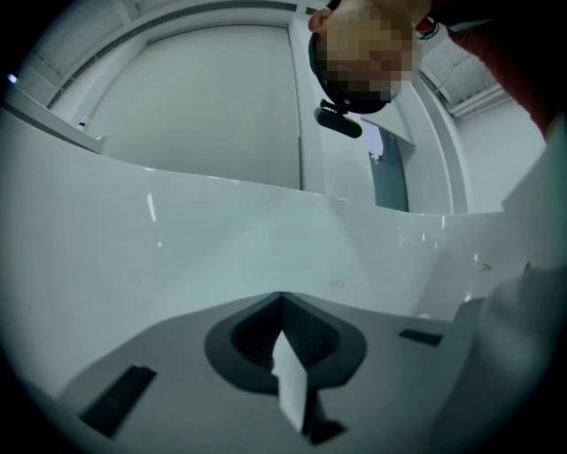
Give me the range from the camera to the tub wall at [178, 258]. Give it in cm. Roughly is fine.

about 22 centimeters

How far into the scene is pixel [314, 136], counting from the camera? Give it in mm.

about 410 millimeters

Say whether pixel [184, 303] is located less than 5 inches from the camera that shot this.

no

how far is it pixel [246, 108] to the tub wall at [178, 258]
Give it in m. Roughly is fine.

about 0.65 meters

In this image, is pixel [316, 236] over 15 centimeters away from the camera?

yes

